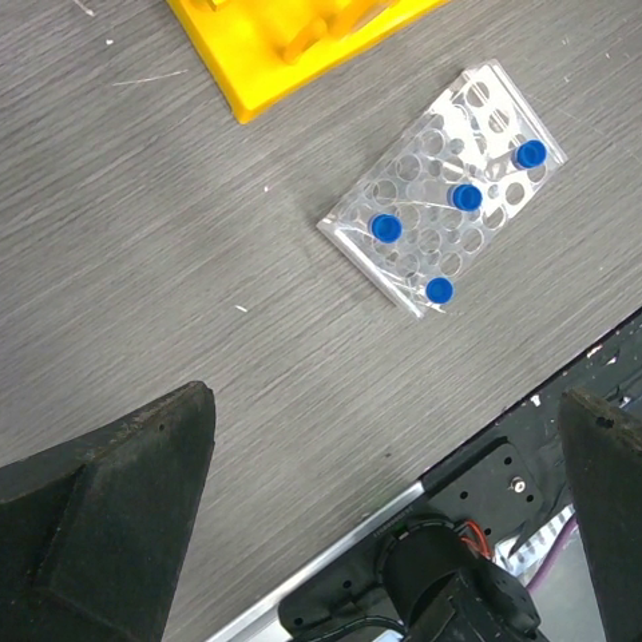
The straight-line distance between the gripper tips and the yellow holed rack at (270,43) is 223 mm.
